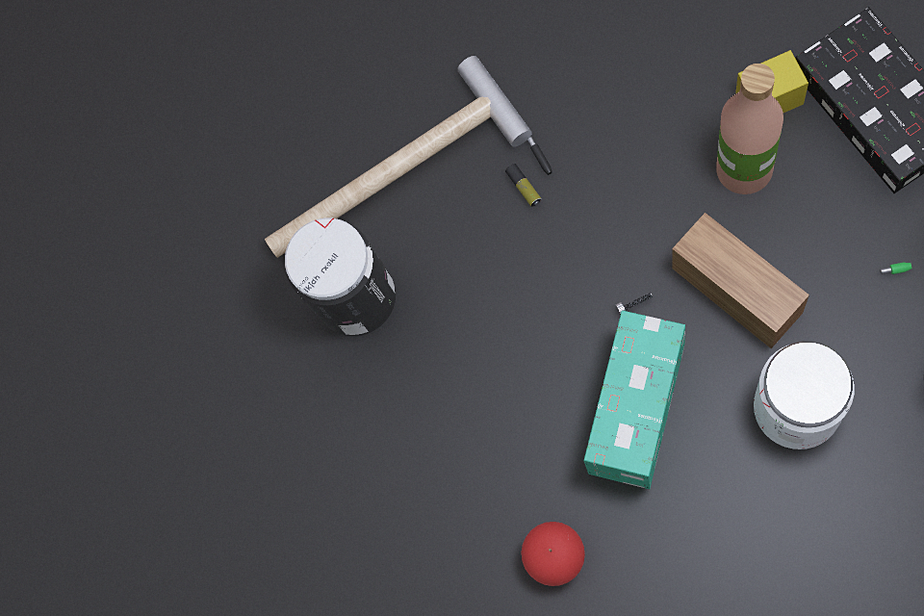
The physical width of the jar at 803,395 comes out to 0.3 feet.
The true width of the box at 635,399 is 0.2 feet.
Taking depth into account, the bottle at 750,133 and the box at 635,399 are 0.9 feet apart.
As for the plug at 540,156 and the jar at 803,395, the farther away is the plug.
